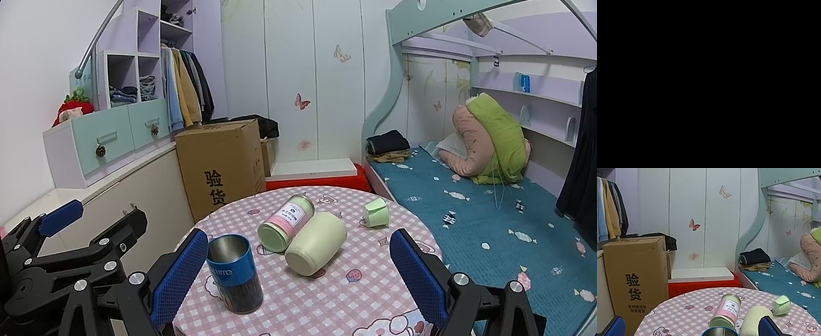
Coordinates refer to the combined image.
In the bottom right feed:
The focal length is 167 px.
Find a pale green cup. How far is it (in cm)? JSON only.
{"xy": [753, 331], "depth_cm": 33.5}
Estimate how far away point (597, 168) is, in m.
1.280
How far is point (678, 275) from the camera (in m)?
1.725
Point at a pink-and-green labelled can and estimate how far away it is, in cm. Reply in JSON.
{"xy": [725, 312], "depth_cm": 41.3}
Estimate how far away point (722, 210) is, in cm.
175.7
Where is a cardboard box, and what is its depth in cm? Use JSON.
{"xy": [637, 282], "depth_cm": 120.3}
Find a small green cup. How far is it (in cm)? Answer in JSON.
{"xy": [781, 304], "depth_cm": 46.1}
